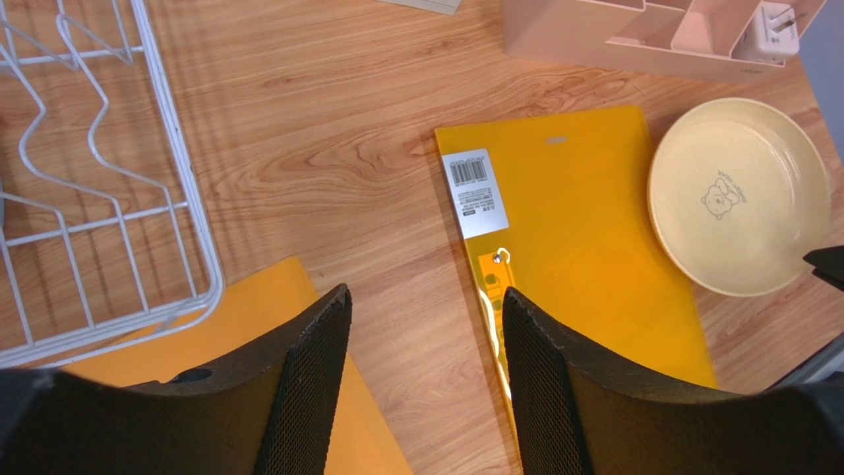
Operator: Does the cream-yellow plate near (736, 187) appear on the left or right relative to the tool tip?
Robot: right
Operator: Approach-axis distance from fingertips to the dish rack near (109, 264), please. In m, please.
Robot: around 0.088 m
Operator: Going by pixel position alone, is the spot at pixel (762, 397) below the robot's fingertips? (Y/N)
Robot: Y
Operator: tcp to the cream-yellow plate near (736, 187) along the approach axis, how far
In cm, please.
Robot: around 25.3 cm
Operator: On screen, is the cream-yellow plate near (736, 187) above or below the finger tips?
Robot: above
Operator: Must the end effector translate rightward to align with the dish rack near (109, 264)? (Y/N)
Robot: N
